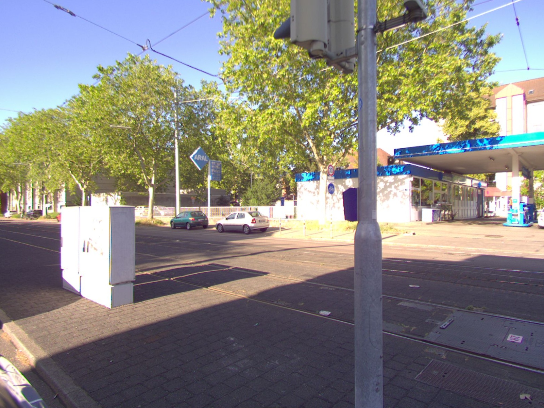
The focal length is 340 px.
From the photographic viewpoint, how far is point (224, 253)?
34.3ft

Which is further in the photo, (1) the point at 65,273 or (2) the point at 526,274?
(1) the point at 65,273

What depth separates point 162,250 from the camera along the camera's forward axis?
37.7 ft

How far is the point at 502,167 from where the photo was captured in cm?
2854

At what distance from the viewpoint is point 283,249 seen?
11282mm

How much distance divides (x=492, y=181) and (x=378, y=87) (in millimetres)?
63529

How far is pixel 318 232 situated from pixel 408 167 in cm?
784

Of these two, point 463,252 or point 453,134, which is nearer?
point 463,252

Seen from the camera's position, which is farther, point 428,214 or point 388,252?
point 428,214

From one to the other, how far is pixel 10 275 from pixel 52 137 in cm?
3725

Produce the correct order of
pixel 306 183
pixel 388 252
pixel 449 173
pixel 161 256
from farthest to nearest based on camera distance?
pixel 449 173 → pixel 306 183 → pixel 388 252 → pixel 161 256

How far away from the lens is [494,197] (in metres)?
47.4

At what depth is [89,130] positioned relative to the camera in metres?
28.5

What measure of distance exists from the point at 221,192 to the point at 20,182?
1539 inches

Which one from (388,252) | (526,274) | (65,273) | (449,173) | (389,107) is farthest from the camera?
(449,173)

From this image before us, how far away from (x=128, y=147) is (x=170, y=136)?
451 cm

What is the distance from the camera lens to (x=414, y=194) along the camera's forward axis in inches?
968

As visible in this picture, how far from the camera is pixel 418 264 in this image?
7970mm

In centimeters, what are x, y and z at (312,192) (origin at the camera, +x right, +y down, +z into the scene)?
(335, -92, 2793)

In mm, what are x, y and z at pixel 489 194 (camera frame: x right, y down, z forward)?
(31233, -1286, 48293)

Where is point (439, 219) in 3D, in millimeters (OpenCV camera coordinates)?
(11918, 1049, 24021)

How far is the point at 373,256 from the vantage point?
9496mm

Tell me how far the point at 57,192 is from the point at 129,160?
24.8 m
